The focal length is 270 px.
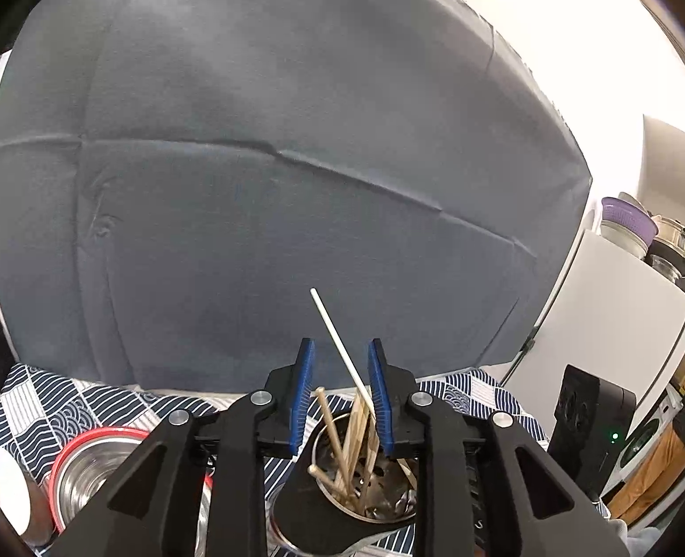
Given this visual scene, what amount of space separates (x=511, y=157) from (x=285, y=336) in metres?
0.413

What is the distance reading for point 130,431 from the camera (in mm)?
174

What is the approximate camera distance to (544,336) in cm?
68.4

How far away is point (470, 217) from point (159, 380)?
0.472m

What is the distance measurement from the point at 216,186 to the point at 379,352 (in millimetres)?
193

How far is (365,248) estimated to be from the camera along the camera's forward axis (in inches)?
11.79

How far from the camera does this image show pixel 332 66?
0.192 m

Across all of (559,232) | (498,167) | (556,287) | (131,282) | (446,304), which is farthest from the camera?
(556,287)

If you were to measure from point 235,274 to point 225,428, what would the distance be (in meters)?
0.212

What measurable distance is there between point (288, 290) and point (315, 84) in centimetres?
20.8

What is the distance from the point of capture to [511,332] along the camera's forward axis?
23.55 inches

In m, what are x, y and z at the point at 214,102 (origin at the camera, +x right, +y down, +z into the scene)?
(-0.105, -0.145, 0.171)

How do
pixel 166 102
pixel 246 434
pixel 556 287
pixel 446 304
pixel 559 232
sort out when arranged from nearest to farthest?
1. pixel 246 434
2. pixel 166 102
3. pixel 446 304
4. pixel 559 232
5. pixel 556 287

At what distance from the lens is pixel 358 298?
0.331 metres

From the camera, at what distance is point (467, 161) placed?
0.299 m

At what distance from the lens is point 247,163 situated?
0.209 metres

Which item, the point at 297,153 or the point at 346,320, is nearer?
the point at 297,153

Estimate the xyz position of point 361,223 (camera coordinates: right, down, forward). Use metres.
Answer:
(0.020, -0.058, 0.282)

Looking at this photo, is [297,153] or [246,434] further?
[297,153]

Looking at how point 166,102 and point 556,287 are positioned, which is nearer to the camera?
point 166,102

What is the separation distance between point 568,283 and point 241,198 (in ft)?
2.938

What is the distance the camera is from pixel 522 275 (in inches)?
19.12

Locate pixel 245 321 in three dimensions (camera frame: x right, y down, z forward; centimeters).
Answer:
(-10.8, 4.8, 28.6)
